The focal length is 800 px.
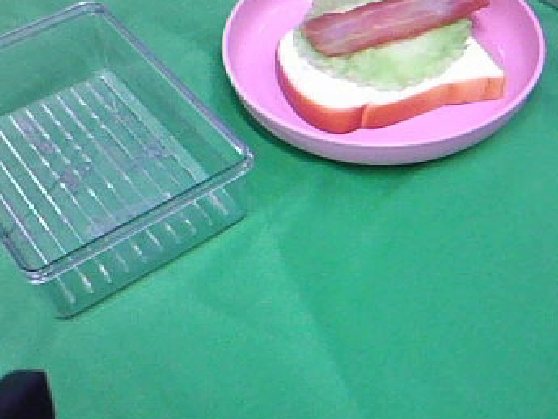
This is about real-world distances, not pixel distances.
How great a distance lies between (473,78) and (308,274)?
17.3 cm

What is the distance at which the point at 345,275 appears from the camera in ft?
1.44

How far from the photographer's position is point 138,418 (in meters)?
0.39

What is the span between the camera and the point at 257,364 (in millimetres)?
404

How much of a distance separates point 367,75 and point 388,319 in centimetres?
17.0

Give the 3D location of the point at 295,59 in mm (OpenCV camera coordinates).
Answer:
(11, -99, 527)

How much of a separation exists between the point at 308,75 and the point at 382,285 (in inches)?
6.20

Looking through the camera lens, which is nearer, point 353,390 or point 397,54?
point 353,390

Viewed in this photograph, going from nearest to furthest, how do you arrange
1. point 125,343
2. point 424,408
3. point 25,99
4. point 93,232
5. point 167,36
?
point 424,408 < point 125,343 < point 93,232 < point 25,99 < point 167,36

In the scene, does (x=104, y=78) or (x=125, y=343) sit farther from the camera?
(x=104, y=78)

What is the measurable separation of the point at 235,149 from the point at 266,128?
0.08 meters

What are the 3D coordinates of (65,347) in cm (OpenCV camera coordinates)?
(-11.0, 7.1, 41.7)

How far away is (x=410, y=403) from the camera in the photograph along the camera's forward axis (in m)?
0.39

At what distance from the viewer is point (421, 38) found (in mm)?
526

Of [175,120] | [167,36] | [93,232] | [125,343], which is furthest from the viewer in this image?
[167,36]

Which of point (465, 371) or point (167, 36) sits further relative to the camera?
point (167, 36)

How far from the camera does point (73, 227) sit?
468 mm

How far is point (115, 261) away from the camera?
42.4cm

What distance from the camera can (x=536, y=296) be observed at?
421 mm

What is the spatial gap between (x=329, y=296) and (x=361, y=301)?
0.69 inches

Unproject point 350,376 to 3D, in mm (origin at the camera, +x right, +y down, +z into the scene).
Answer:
(36, 83, 397)

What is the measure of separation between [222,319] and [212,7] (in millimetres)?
282

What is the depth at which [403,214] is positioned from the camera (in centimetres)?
46.4
